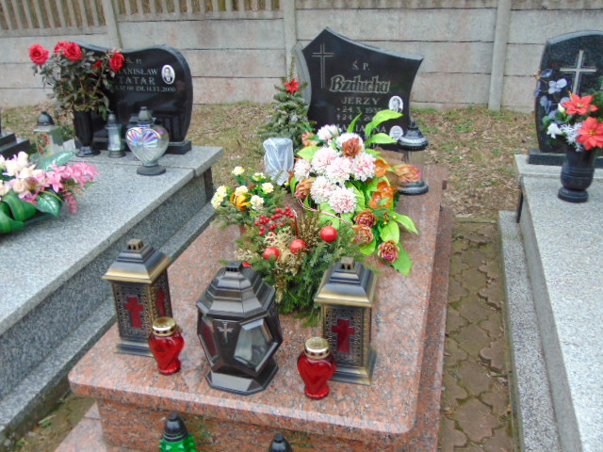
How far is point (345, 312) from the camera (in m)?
1.51
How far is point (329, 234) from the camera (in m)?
1.81
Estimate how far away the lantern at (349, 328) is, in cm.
158.5
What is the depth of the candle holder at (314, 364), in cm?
152.6
